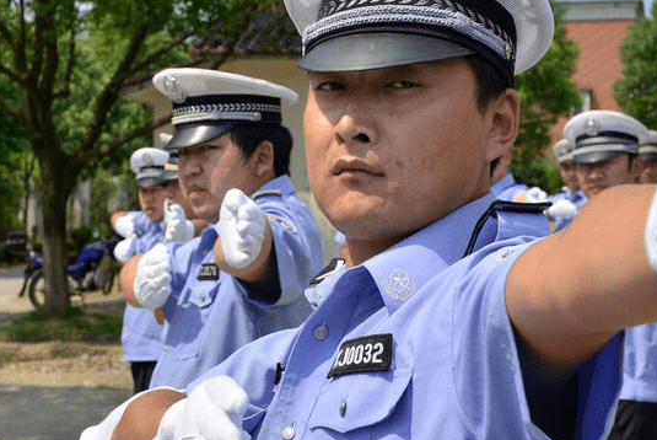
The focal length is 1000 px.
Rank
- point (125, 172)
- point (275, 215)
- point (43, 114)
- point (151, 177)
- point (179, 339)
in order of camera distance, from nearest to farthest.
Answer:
point (275, 215) < point (179, 339) < point (151, 177) < point (43, 114) < point (125, 172)

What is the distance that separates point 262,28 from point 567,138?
32.2 feet

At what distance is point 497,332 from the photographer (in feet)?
4.17

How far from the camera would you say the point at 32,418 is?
8.86 meters

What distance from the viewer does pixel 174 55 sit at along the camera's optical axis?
978 inches

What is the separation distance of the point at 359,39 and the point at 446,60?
141 millimetres

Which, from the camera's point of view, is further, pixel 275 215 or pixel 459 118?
pixel 275 215

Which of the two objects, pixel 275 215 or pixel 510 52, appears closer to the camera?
pixel 510 52

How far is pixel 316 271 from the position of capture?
3.54m

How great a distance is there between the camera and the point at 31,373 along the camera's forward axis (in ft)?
37.7

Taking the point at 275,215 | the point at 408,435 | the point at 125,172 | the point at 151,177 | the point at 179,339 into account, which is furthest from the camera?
the point at 125,172

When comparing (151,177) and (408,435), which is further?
(151,177)

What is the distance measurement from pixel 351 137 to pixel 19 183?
3994 centimetres

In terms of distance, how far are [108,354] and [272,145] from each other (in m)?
9.29

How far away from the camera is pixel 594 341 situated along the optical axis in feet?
4.00

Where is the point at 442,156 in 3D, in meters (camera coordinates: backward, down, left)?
(-1.57, -0.10, -0.18)

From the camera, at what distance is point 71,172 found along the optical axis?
15339 mm

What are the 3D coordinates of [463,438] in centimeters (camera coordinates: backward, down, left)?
(-135, 29, -18)

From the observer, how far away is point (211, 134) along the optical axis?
4002 millimetres

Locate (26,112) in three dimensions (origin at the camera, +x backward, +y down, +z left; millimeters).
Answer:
(-15279, -1676, 4708)

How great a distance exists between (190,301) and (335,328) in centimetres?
270

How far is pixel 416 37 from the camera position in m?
1.57

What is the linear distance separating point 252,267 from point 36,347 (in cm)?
1106
